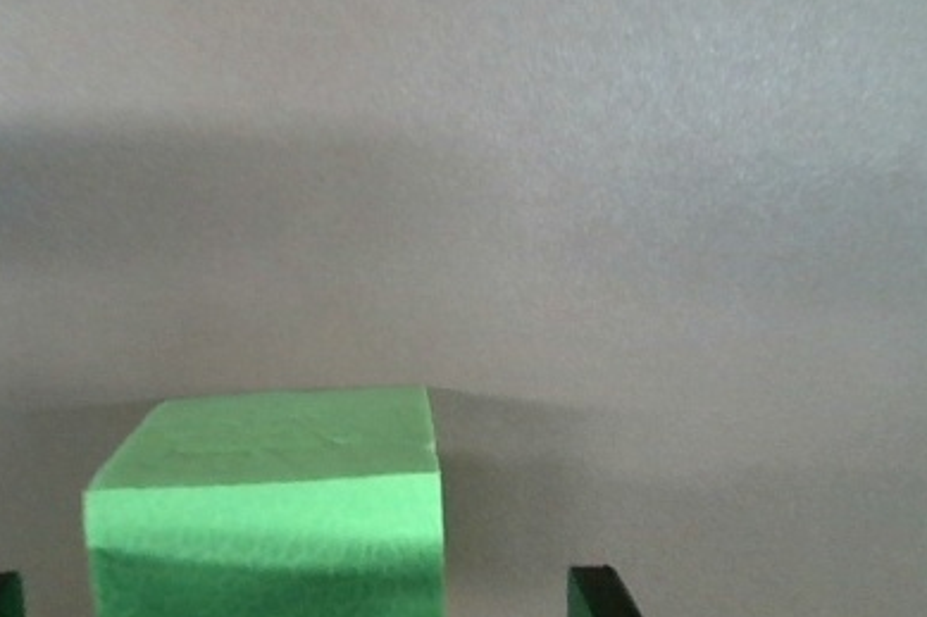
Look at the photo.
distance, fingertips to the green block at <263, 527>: 0.02 m
